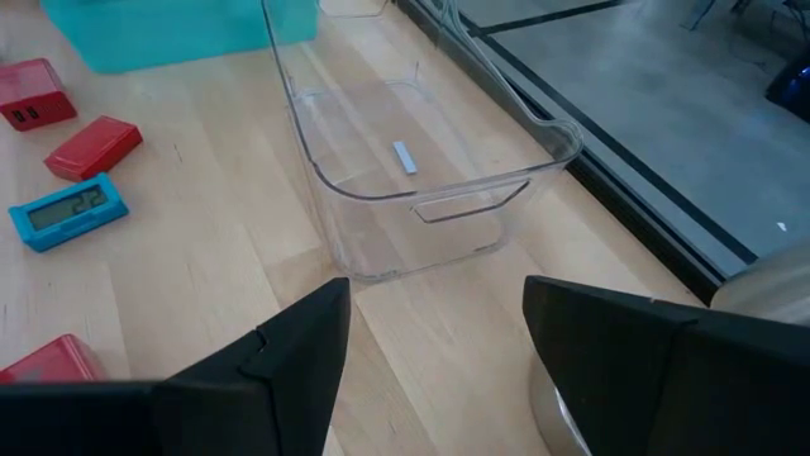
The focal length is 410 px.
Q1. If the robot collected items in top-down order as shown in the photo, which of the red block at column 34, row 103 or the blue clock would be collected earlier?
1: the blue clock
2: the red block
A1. 2: the red block

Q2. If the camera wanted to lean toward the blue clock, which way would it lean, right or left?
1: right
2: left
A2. 2: left

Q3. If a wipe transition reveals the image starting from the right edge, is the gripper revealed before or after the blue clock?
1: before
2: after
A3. 1: before

